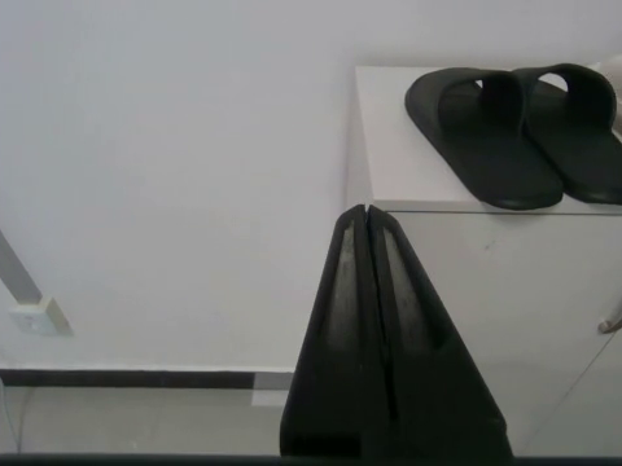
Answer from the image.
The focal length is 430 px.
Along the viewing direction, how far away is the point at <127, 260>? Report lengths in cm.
Roughly 65.2 centimetres.
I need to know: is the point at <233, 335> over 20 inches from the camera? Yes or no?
Yes
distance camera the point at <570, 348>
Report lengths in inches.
That's 14.8 inches.
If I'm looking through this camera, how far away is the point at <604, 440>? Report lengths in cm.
Around 51.0 centimetres.
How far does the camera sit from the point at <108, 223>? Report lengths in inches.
It's about 23.9 inches away.
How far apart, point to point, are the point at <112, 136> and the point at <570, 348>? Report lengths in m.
Estimated: 0.553 metres.
